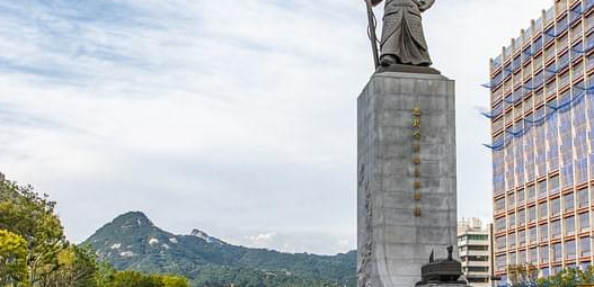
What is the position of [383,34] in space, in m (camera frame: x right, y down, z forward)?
(2.55, -3.21, 28.23)

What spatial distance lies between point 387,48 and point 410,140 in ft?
9.70

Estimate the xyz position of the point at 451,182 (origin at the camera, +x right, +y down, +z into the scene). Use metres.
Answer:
(4.27, 1.09, 26.62)

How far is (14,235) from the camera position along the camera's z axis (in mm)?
54881

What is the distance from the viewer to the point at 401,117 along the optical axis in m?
26.7

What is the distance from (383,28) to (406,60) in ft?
4.02

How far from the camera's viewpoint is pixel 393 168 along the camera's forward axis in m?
26.5

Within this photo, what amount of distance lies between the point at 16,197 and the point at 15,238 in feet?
37.2

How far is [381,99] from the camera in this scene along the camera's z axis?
26.7 metres

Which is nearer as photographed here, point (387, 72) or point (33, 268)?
point (387, 72)

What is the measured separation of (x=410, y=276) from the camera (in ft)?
84.9

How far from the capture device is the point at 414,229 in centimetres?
2622

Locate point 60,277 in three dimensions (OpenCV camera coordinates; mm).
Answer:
(-19107, 10816, 80198)

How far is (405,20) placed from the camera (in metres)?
27.8

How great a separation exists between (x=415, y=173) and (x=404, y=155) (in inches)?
22.9

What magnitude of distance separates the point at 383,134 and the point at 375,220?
7.71ft

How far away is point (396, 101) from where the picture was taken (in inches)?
1053

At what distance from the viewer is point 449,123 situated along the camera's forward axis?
26.9m

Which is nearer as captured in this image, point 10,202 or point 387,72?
point 387,72

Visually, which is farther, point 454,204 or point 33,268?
point 33,268

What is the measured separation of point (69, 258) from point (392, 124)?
5162 centimetres
